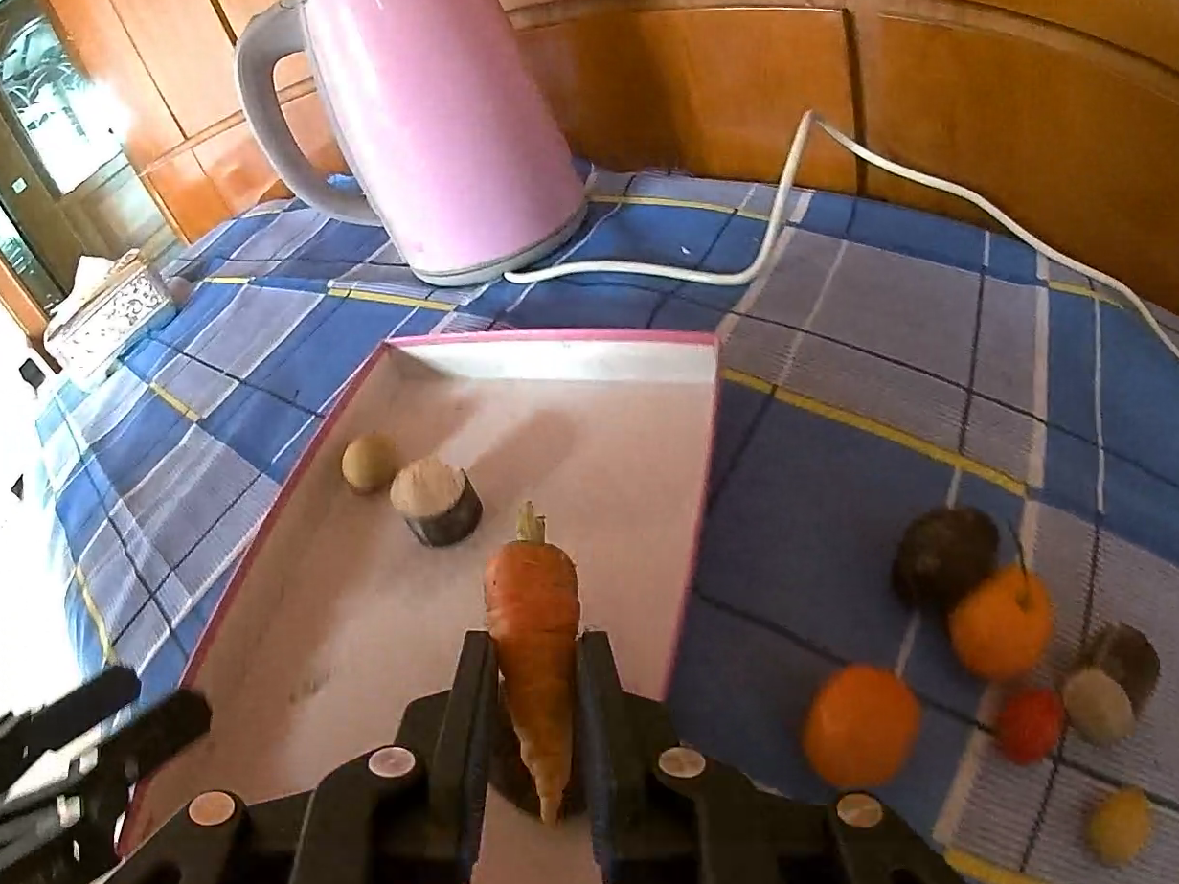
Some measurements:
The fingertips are 7.2 centimeters off the work surface.
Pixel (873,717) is 2.5 centimeters above the work surface.
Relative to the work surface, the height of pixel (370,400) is 1.7 centimeters.
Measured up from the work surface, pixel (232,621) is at 2.1 centimeters.
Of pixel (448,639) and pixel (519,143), pixel (448,639) is lower.
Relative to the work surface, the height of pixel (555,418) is 0.0 centimeters.
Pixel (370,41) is 18.4 centimeters above the work surface.
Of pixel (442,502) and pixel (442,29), pixel (442,502) is lower.
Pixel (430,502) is 2.4 centimeters above the work surface.
